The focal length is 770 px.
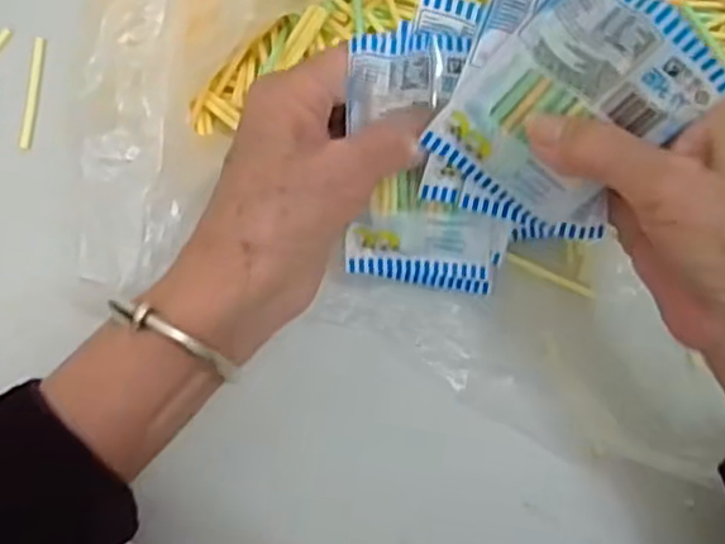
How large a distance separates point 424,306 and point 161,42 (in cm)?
15.8

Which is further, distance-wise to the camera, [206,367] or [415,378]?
[415,378]

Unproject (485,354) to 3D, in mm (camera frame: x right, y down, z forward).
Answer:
(58, 40, 360)

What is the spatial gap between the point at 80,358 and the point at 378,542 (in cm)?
15.0

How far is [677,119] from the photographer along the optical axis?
0.860 feet

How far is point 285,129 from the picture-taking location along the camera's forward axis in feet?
0.97

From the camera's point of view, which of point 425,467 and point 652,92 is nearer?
point 652,92

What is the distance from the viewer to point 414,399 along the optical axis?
0.36 meters

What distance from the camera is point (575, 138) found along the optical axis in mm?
272

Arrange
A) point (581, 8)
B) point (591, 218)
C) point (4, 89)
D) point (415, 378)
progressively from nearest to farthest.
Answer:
1. point (581, 8)
2. point (591, 218)
3. point (415, 378)
4. point (4, 89)

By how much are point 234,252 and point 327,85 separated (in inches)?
3.13

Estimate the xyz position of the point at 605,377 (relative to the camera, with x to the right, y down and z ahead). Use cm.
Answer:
(11.9, 5.2, 36.4)

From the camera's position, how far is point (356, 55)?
1.034 ft

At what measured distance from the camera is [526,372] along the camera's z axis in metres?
0.35

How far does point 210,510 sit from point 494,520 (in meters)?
0.13

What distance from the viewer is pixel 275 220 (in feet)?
0.90

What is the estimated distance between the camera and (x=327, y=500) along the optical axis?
0.35 metres

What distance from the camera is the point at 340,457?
353 millimetres

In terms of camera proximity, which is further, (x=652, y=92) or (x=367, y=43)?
(x=367, y=43)

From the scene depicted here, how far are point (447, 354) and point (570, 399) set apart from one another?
6.1 centimetres

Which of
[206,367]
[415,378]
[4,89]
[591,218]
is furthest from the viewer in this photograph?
[4,89]

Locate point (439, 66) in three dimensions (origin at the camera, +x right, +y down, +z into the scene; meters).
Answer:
(0.032, -0.082, 0.323)

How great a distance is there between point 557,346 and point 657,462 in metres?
0.07
